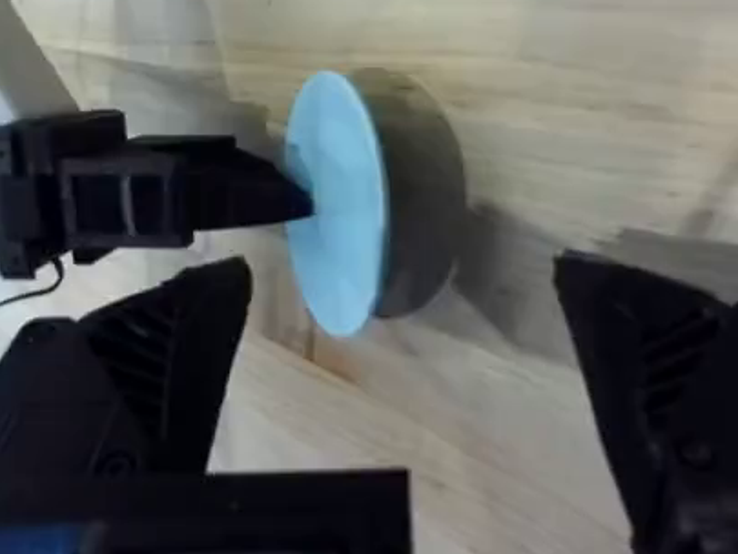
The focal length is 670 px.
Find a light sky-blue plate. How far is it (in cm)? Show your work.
Position in the image: (336, 164)
Opposite edges: (333, 73), (340, 335)
Size in the image = √((340 - 333)² + (335 - 73)²) = 262 px
Actual size ≈ 11.0 cm
Distance = focal length × actual size / size in the image = 670 × 11.0 / 262 = 28.1 cm
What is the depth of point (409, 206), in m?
0.291
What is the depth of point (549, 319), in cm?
25.0
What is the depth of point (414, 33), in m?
0.281
